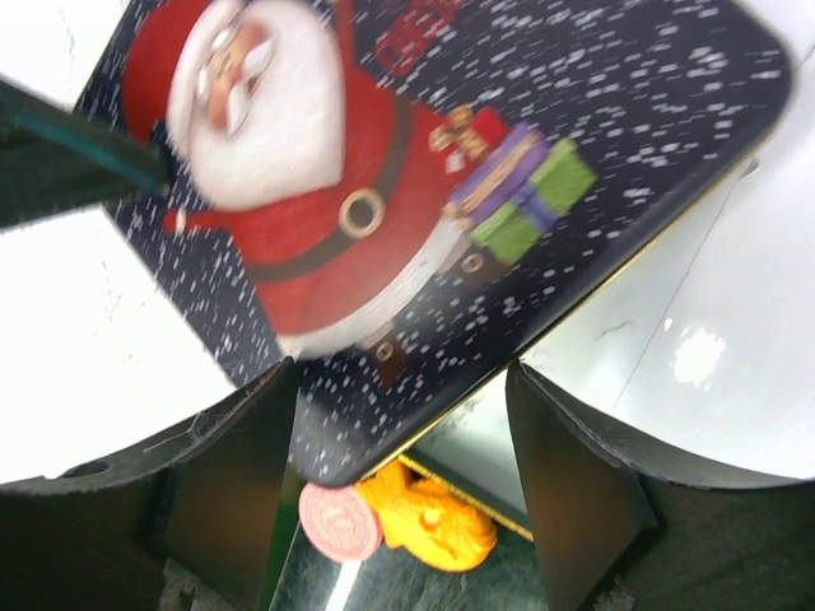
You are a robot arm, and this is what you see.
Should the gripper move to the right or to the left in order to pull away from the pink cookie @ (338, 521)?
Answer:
right
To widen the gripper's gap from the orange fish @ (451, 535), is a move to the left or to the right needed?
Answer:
left
